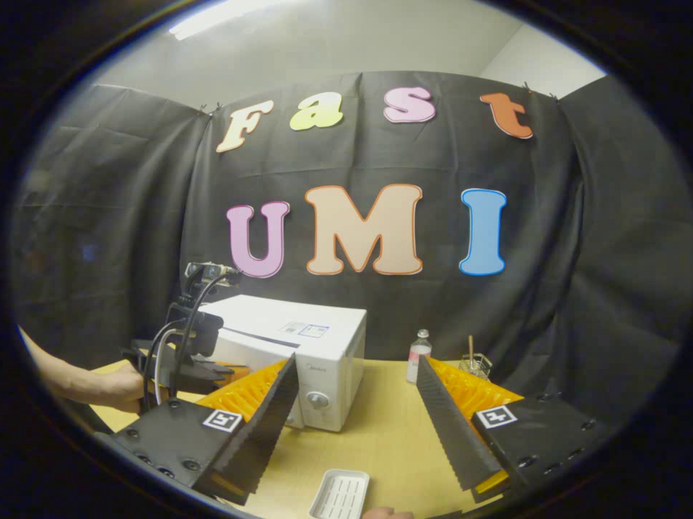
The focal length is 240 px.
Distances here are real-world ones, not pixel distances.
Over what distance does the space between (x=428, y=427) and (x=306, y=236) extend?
2.325ft

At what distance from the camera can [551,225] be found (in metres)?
0.542

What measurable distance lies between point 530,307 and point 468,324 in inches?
9.56

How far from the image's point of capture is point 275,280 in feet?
2.538

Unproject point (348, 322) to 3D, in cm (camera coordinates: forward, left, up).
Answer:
(49.2, -0.3, -15.8)

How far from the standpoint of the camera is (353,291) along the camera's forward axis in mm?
710

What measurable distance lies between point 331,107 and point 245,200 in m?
0.531

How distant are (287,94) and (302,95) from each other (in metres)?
0.084

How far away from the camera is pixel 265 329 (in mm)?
418

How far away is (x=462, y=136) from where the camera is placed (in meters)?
0.609

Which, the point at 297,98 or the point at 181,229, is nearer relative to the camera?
the point at 297,98

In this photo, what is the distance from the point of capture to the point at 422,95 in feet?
2.073

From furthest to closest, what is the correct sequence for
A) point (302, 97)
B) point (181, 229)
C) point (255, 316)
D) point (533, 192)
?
point (181, 229) > point (302, 97) > point (533, 192) > point (255, 316)

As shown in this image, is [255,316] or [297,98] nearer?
[255,316]

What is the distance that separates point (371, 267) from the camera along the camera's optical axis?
69.4 centimetres

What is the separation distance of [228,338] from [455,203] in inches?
28.28

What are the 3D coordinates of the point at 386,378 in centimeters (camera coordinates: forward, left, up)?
(58.1, -11.3, -39.2)

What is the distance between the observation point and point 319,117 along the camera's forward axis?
722mm

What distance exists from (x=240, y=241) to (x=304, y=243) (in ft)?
0.867

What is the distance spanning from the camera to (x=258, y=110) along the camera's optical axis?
30.79 inches

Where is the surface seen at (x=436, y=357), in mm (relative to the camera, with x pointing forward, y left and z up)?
(662, -296, -370)

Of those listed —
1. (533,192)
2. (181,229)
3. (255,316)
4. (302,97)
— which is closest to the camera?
(255,316)

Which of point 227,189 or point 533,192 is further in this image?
point 227,189
